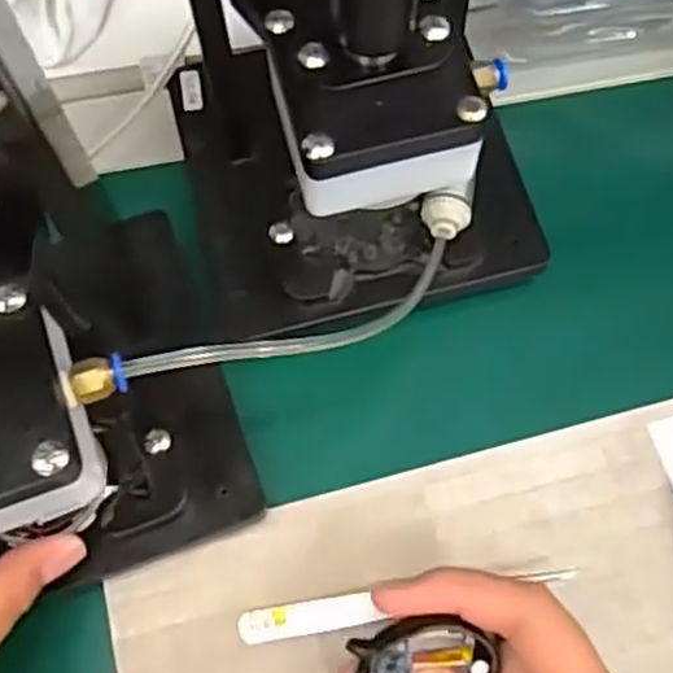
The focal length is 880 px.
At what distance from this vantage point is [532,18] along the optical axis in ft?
1.176

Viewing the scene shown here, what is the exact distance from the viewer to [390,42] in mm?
232

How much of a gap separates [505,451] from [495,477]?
0.035 feet

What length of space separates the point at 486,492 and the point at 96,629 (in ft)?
0.484

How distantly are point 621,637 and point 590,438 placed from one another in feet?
0.230

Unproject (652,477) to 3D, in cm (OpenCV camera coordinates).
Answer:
(11.7, 5.2, 32.6)

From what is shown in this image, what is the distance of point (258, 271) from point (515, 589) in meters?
0.152

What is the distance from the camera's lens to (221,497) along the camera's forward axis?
31.2cm

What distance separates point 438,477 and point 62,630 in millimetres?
144

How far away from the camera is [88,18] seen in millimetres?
388

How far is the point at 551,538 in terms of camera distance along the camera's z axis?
0.317 meters

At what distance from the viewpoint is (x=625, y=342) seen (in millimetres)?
432

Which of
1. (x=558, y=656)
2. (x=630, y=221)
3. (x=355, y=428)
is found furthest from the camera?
(x=630, y=221)

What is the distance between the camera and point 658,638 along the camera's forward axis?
0.304 m

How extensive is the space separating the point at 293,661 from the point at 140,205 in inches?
7.40

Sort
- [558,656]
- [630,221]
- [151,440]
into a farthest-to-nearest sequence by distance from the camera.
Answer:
[630,221]
[151,440]
[558,656]

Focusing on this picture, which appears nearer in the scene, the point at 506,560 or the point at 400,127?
the point at 400,127

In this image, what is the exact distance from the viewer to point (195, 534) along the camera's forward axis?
0.307 metres

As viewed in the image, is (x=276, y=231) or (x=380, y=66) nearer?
(x=380, y=66)

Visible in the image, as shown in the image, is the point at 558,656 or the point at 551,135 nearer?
the point at 558,656

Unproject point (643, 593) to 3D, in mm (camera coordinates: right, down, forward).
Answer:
(108, 90, 310)

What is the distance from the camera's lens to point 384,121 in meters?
0.249

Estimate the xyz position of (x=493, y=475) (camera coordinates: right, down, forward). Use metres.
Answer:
(0.058, 0.051, 0.326)
